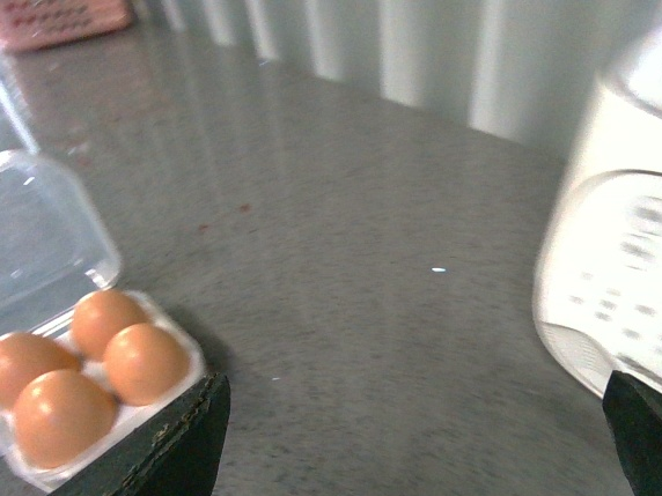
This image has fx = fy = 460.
fingertip move to the egg at pixel (63, 411) = 16 centimeters left, 9 centimeters down, 8 centimeters forward
